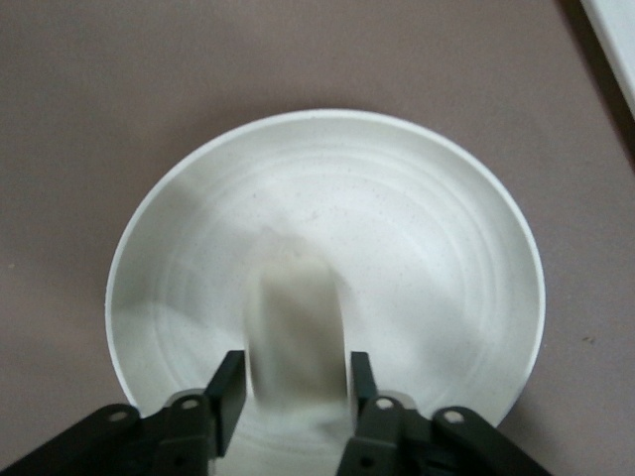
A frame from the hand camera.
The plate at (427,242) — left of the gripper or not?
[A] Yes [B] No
B
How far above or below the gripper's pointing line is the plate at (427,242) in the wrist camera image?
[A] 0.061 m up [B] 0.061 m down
A
